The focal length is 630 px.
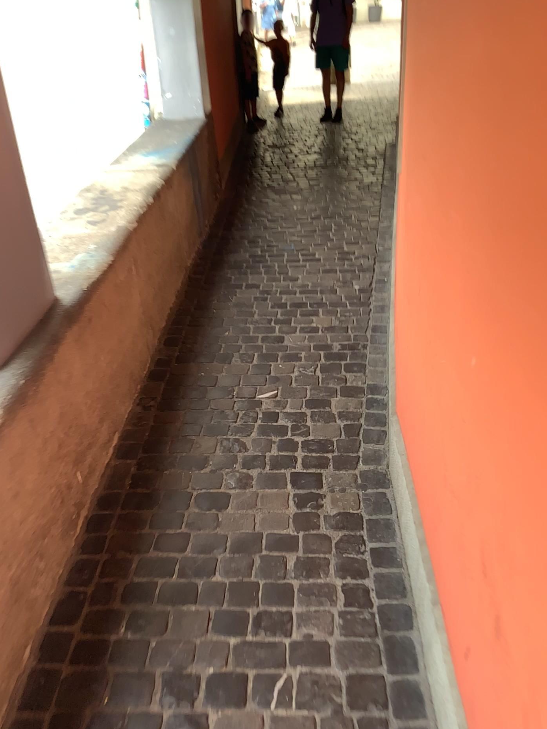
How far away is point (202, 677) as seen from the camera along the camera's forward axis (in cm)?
153

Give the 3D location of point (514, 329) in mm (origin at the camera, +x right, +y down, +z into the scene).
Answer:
(326, -47, 847)

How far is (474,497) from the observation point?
110 centimetres

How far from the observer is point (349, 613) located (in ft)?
5.43

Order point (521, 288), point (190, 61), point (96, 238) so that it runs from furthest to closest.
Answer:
point (190, 61) → point (96, 238) → point (521, 288)

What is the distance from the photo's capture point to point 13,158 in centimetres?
168

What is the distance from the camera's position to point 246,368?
2.74 m

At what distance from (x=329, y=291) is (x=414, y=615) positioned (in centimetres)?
208

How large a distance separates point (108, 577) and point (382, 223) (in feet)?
10.4

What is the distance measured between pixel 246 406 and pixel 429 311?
1168 millimetres

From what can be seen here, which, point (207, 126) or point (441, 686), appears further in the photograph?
point (207, 126)

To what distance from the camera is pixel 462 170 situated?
3.55ft

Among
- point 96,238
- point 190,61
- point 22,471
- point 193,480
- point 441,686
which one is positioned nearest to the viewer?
point 441,686

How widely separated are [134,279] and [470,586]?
1.93 m

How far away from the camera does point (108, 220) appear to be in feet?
8.77

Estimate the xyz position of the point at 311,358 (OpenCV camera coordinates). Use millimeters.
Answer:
(168, -24, 2767)

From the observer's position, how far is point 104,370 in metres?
2.22

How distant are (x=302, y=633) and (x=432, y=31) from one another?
145 centimetres

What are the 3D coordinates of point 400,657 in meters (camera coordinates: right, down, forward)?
(0.31, 0.71, 1.54)

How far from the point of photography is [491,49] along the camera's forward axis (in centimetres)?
87

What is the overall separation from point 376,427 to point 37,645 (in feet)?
4.31

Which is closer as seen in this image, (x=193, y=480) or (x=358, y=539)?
(x=358, y=539)

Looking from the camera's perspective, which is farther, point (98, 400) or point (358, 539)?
point (98, 400)
